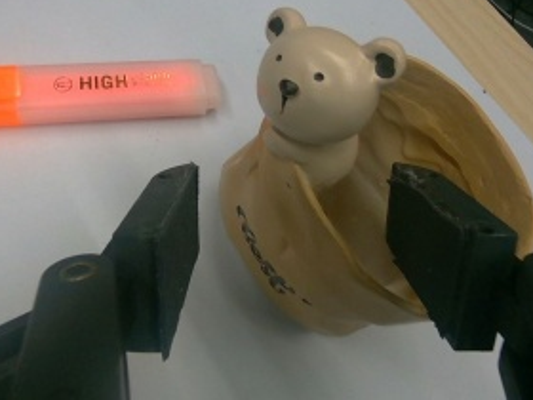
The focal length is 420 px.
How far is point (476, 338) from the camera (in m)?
0.072
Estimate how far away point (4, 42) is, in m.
0.181
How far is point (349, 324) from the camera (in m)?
0.111
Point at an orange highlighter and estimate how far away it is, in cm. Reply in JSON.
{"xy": [8, 96], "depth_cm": 15.7}
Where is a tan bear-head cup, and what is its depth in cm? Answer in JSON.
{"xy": [364, 109], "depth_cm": 7.2}
